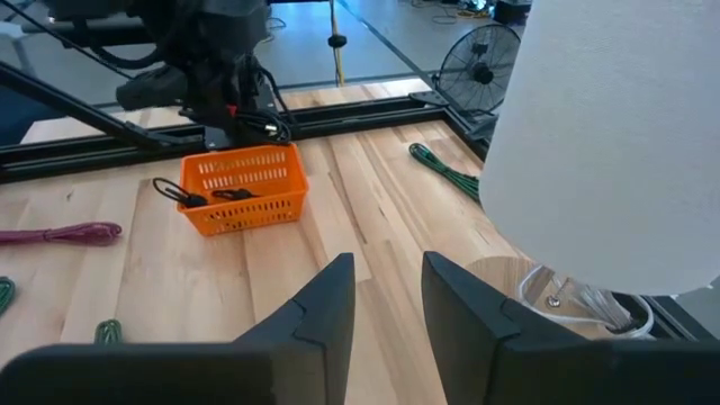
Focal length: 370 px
Question: Compute the distance between the fingertips and the white lamp.
Answer: 13.4 cm

Question: Please say distance from gripper finger tip until the orange basket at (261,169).
Answer: 44.7 cm

